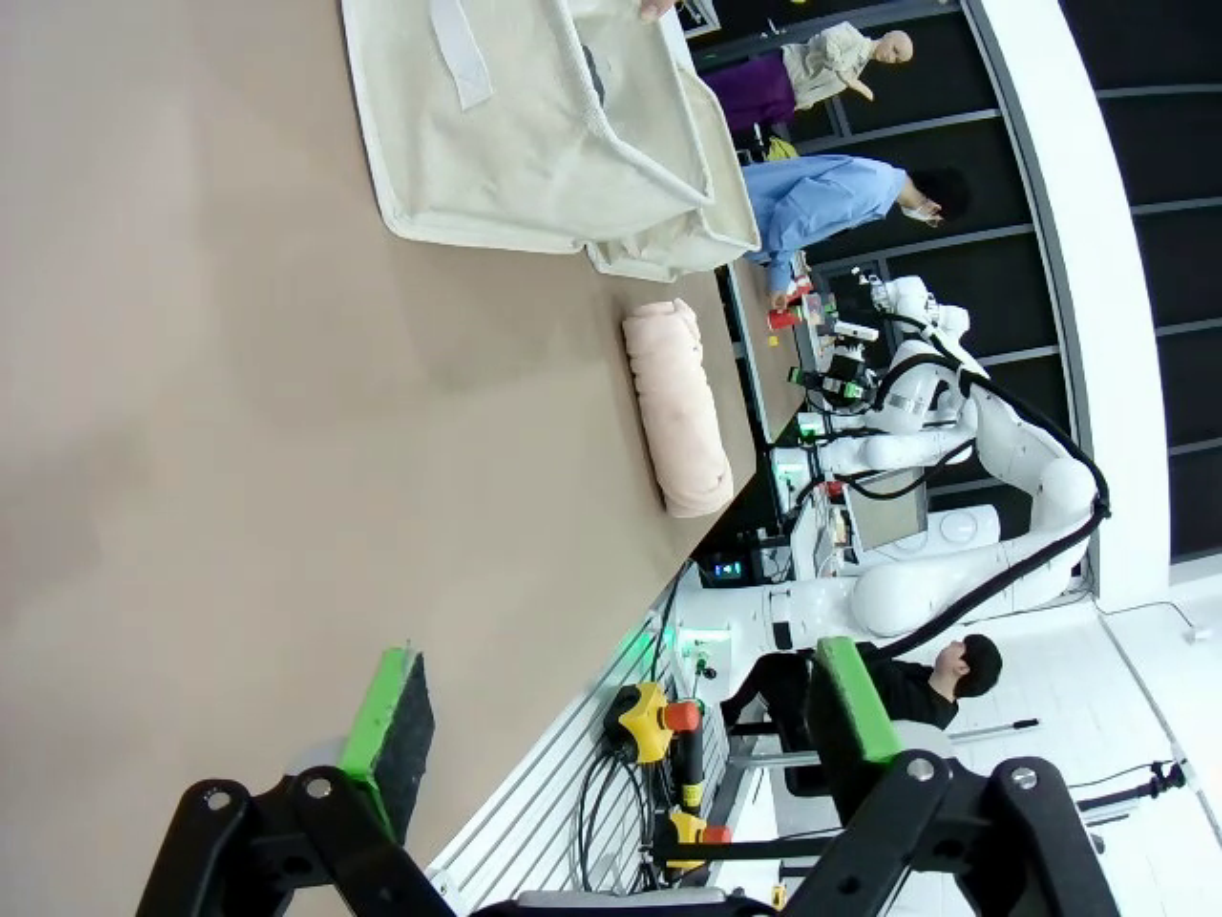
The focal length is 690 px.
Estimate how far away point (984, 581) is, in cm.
90.6
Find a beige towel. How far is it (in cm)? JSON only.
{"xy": [680, 405], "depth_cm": 66.3}
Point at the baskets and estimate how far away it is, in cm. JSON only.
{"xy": [535, 134], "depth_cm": 32.6}
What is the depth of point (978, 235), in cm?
362.4
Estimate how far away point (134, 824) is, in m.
0.17
